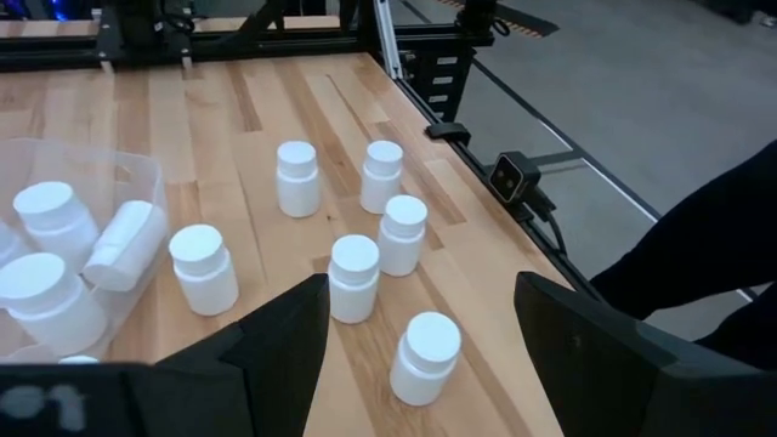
fingers to the cap at (298, 165) forward along the tool axis	26 cm.
fingers to the small white pill bottle at (381, 169) forward along the tool axis	29 cm.
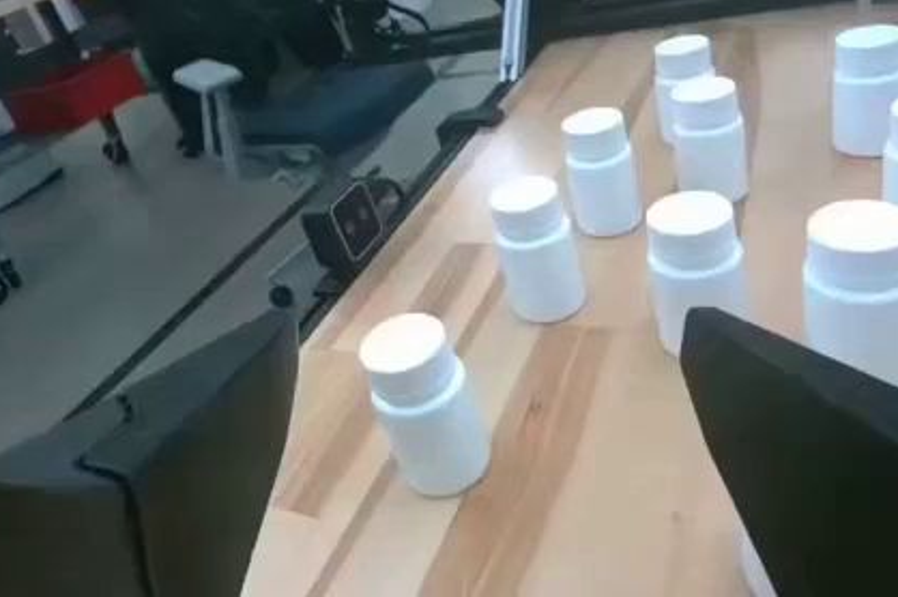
fingers to the bottle at (415, 372) forward along the tool axis	13 cm.
fingers to the cap at (692, 235) forward along the tool axis	17 cm.
